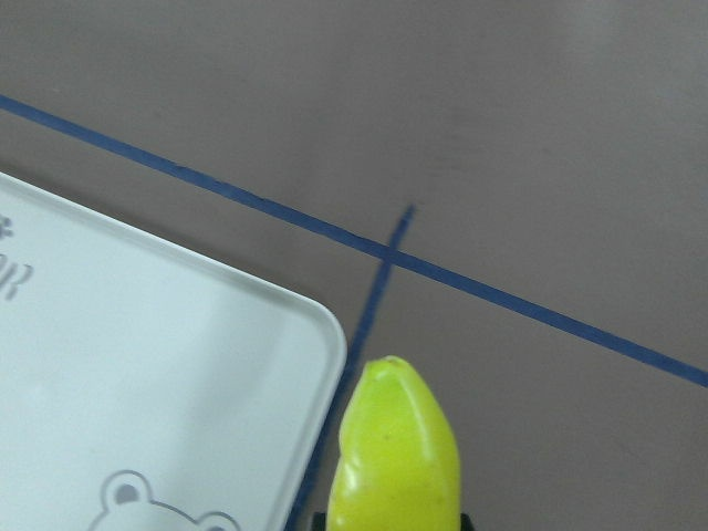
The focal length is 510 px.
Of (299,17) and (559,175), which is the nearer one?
(559,175)

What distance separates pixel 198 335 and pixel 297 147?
0.153 m

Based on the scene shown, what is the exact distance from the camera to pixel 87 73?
1.291 ft

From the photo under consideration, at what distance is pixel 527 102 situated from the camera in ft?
1.221

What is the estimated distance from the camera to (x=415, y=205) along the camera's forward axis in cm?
36.8

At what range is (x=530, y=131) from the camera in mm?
370

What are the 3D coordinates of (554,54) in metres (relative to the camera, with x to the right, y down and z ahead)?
(0.146, -0.156, 0.375)

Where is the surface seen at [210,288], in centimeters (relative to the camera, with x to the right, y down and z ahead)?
(-10.2, 1.4, 36.6)

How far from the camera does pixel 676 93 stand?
367 millimetres

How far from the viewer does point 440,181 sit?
36.9 cm

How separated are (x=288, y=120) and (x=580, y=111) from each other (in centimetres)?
21.2

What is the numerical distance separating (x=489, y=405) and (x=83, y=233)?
31.5 centimetres

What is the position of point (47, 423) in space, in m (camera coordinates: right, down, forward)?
(-0.217, 0.109, 0.361)

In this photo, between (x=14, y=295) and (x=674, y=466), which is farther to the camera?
(x=14, y=295)

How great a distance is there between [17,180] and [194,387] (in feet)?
0.656

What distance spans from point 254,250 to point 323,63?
149 mm

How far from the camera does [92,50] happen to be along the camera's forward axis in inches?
15.57

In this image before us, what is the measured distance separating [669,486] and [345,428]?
28.8 centimetres

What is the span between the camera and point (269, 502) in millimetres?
347

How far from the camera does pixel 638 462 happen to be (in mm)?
341
